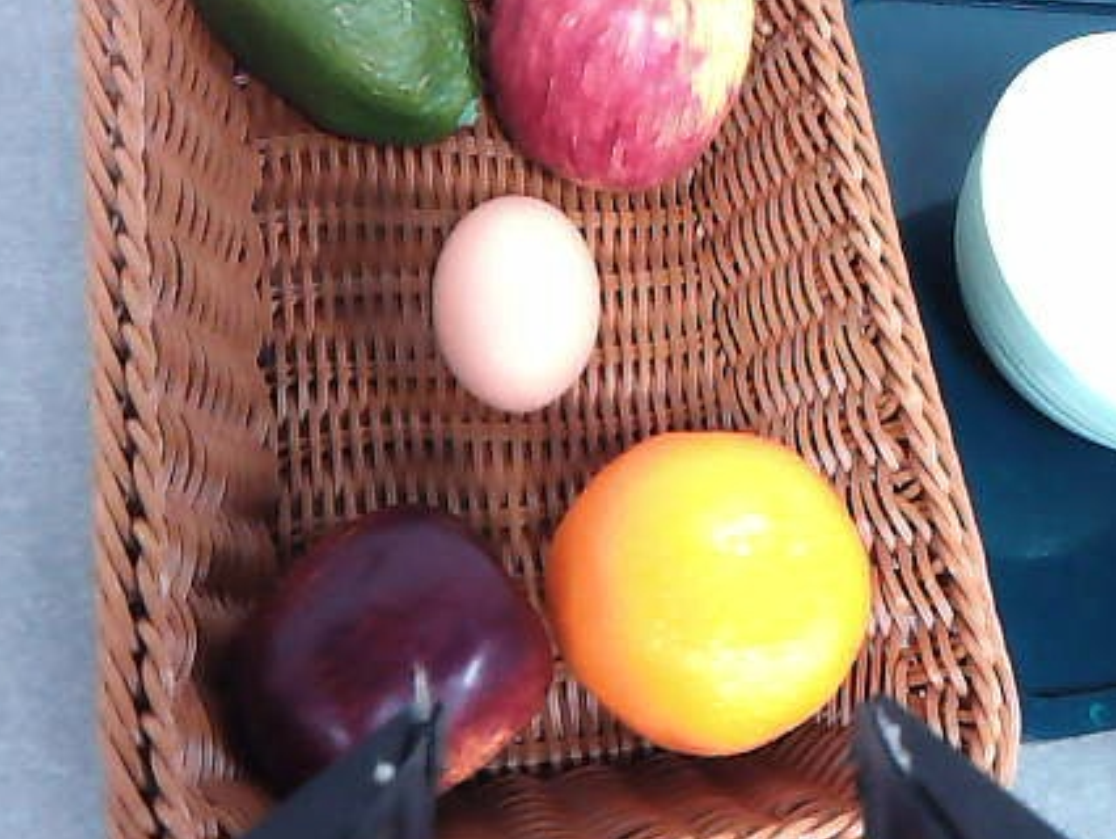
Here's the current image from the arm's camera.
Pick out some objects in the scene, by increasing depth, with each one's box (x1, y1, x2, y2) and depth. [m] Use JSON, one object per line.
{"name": "red apple", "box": [228, 509, 553, 792], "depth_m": 0.243}
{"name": "orange fruit", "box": [545, 433, 870, 755], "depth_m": 0.263}

